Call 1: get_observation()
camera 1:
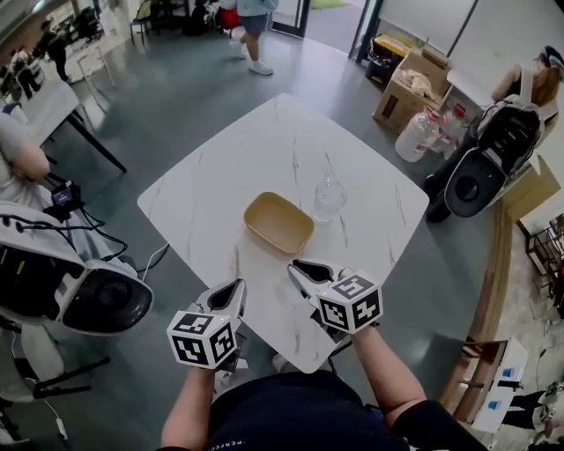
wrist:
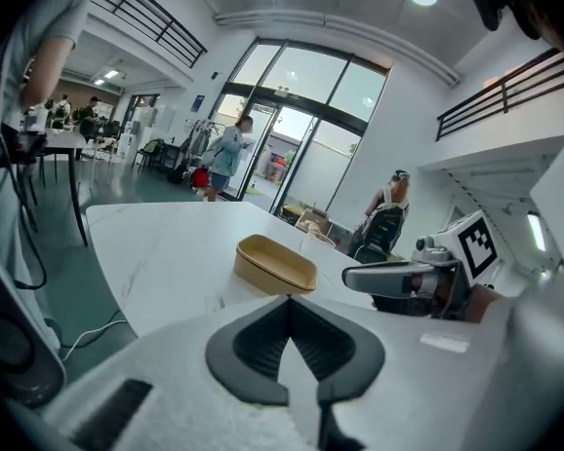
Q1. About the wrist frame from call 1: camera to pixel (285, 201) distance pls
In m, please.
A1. 3.00m.

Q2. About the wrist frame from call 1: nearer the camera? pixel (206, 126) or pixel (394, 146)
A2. Pixel (394, 146).

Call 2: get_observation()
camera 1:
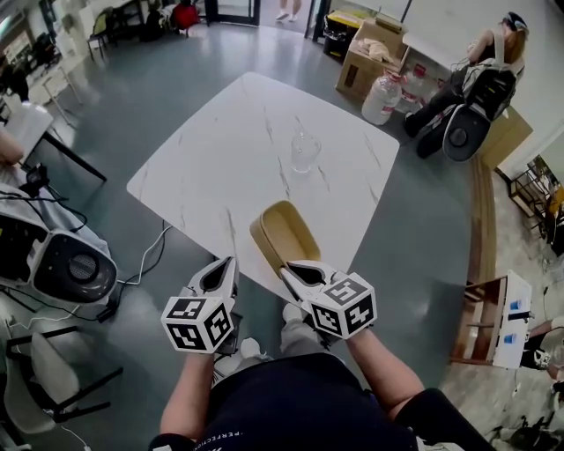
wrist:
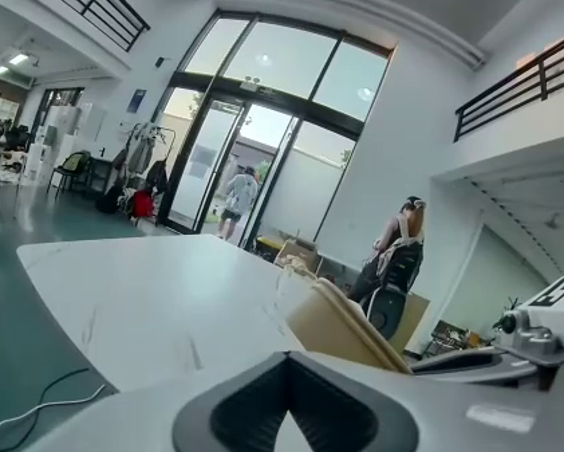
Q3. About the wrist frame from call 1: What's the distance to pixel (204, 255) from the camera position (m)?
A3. 0.27m.

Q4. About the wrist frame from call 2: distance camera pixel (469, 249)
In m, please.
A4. 2.55m.

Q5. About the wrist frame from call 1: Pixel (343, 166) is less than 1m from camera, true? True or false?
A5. False.

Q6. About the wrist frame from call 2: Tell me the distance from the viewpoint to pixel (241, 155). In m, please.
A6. 3.34m.

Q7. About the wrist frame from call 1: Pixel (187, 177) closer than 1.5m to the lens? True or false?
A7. False.

